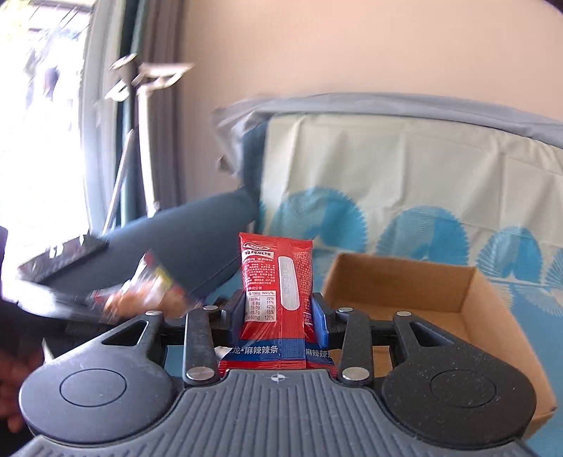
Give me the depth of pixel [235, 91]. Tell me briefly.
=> By my estimate, pixel [235, 91] is 923 millimeters from the camera.
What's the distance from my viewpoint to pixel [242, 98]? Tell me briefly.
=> Pixel [242, 98] sits 922 millimeters from the camera.
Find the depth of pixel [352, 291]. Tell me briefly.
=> Along the camera's viewing axis, pixel [352, 291] is 486 millimeters out.
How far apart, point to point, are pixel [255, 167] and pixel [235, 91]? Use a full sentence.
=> The real-world distance between pixel [255, 167] and pixel [235, 91] is approximately 407 millimeters.
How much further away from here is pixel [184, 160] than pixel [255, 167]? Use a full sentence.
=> The front-to-back separation from pixel [255, 167] back to pixel [184, 160] is 325 millimeters.
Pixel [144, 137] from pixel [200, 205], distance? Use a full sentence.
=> Taking depth into account, pixel [144, 137] and pixel [200, 205] are 385 millimeters apart.
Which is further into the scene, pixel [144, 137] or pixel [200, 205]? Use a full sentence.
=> Of pixel [144, 137] and pixel [200, 205], the one sitting further away is pixel [144, 137].
